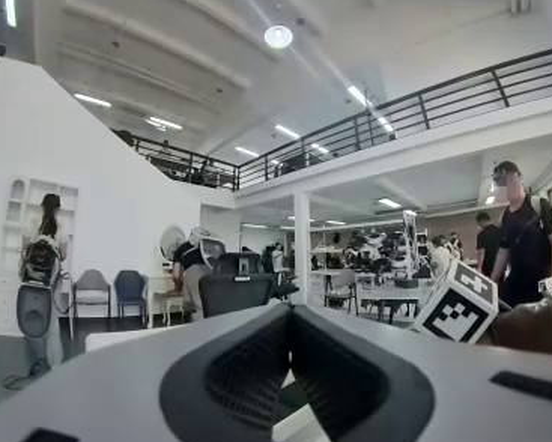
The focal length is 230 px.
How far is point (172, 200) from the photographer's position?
3.698 metres

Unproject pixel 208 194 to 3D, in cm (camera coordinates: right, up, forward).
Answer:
(-155.1, 58.8, 505.8)

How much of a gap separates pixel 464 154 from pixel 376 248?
1.940m

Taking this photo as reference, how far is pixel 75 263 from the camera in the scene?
2423 millimetres

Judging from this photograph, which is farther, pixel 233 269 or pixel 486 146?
pixel 486 146

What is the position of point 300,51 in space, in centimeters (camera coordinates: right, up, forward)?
(48.2, 350.5, 394.2)

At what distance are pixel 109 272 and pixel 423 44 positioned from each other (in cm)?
660.3

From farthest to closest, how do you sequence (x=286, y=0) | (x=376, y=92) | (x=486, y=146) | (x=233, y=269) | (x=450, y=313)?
(x=376, y=92) > (x=286, y=0) > (x=486, y=146) > (x=233, y=269) > (x=450, y=313)

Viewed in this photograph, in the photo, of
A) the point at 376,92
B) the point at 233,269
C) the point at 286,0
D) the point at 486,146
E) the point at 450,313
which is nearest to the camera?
the point at 450,313

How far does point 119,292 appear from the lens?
2796mm

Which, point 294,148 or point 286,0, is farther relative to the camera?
point 294,148

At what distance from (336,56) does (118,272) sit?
552.7 centimetres

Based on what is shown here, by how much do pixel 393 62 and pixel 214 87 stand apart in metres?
4.202

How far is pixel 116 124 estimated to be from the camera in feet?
19.040

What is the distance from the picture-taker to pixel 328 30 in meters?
3.516

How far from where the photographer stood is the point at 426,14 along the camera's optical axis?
2.629 metres

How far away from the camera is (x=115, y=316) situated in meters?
2.738

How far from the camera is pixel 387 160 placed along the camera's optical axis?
319.8 centimetres

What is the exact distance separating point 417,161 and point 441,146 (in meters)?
0.405

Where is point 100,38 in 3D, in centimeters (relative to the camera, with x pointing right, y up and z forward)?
(-387.5, 381.7, 326.9)

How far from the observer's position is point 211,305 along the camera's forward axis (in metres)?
1.383

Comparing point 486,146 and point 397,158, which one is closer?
point 486,146

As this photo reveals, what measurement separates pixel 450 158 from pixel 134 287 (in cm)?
482.6
